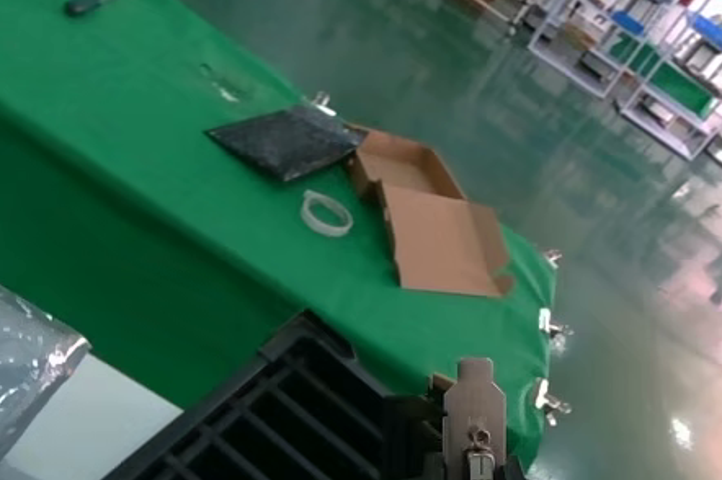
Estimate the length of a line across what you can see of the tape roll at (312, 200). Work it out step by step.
Real size: about 9.1 cm
Edges: (302, 204), (350, 228)
Size in the image = sqrt((350 - 302)^2 + (228 - 204)^2) = 54 px
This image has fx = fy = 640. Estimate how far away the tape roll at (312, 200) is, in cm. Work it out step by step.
Distance = focal length * real size / size in the image = 640 * 9.1 / 54 = 107.9 cm
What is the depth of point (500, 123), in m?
4.35
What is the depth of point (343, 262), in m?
1.02
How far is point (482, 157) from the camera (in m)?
3.73
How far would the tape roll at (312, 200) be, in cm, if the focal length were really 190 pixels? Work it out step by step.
Distance = focal length * real size / size in the image = 190 * 9.1 / 54 = 32.0 cm
